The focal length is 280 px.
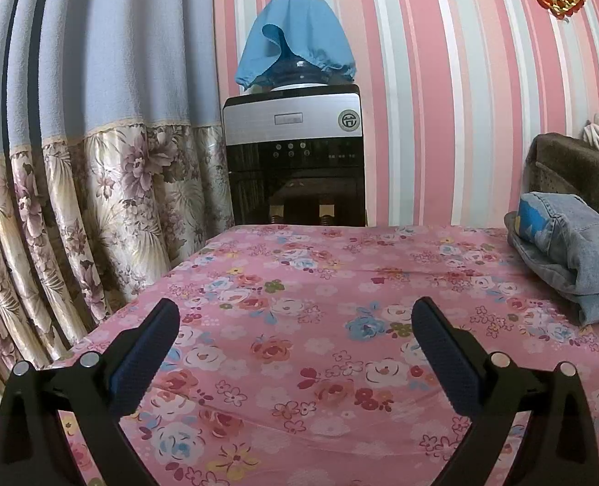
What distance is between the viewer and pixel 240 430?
165mm

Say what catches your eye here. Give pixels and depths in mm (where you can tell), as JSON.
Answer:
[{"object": "bedspread", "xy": [316, 363], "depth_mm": 230}, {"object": "water dispenser", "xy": [293, 157]}, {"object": "blue cloth cover", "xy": [297, 42], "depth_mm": 618}]

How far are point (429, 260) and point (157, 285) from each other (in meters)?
0.40

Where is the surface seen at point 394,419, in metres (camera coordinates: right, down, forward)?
(0.068, 0.127, 0.165)

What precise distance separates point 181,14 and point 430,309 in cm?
94.3

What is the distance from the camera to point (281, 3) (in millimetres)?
565

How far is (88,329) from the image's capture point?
0.42 m

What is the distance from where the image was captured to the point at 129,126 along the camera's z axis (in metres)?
0.45

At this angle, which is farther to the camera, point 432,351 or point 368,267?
point 368,267

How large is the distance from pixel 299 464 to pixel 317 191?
0.65m

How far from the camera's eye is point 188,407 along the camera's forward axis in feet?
0.59

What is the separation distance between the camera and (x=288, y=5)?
0.57 metres

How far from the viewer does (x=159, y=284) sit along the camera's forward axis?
37.9 centimetres

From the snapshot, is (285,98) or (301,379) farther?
(285,98)

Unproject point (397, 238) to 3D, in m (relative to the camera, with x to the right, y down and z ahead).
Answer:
(0.170, -0.006, 0.474)

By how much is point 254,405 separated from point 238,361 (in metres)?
0.05

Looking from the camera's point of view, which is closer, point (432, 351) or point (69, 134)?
point (432, 351)

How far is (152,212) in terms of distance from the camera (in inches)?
21.04
